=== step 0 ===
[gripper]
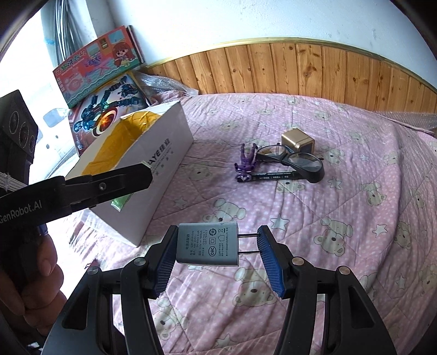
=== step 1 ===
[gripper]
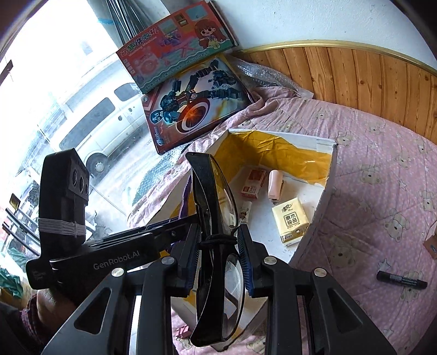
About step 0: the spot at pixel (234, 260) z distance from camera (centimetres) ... 9.6
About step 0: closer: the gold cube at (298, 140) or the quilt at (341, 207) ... quilt
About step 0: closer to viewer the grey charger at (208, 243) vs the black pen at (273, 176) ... grey charger
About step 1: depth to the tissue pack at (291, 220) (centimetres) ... 25.7
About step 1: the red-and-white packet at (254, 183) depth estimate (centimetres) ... 35.8
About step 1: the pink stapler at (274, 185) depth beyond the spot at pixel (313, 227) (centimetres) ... 14.0
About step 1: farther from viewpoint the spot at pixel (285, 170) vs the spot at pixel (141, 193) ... spot at pixel (141, 193)
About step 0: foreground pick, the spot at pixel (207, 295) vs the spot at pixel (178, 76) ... spot at pixel (207, 295)
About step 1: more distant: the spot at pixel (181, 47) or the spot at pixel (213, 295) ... spot at pixel (181, 47)
